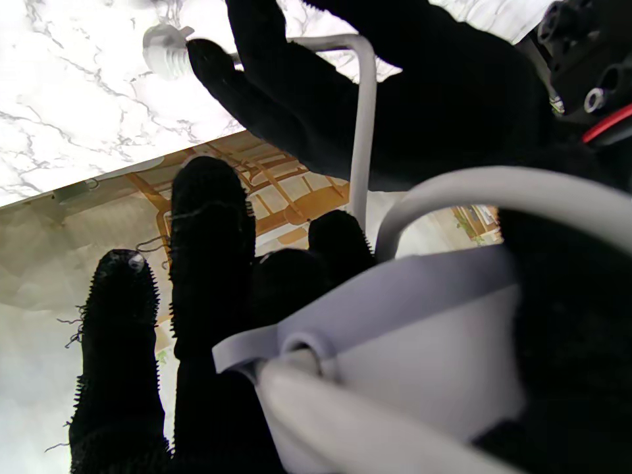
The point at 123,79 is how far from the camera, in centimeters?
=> Estimated at 30 cm.
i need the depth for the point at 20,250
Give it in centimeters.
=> Around 56 cm.
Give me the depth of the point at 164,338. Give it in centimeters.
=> It's about 55 cm away.
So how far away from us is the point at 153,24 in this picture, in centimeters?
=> It's roughly 27 cm from the lens.
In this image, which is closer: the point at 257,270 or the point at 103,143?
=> I'd say the point at 257,270.
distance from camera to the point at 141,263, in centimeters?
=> Around 11 cm.
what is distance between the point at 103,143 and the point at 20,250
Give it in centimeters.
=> It comes to 36 cm.
